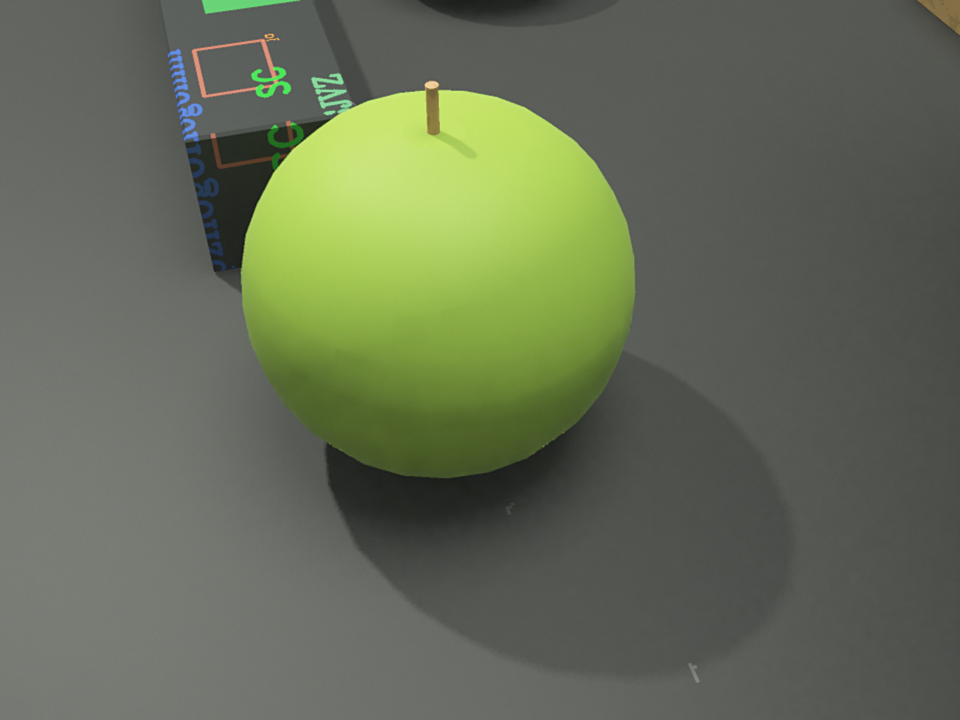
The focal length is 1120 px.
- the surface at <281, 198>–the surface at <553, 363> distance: 2.4 inches
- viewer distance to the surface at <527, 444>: 8.9 inches
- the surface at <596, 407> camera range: 10.6 inches
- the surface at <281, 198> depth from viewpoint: 8.6 inches
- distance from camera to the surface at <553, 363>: 8.3 inches
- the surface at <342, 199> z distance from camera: 8.2 inches
